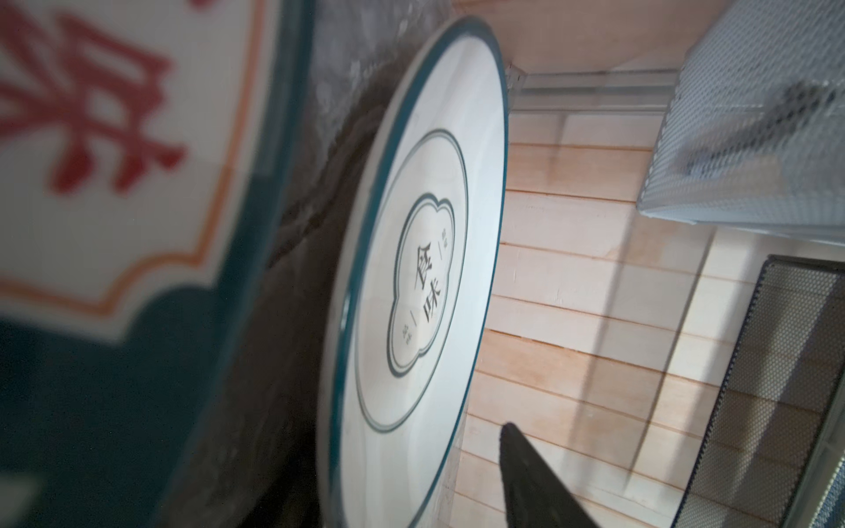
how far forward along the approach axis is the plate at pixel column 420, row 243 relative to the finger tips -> Approx. 6.0 cm.
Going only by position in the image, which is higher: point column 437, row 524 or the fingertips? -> The fingertips.
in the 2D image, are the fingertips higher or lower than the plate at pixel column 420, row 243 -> Lower.
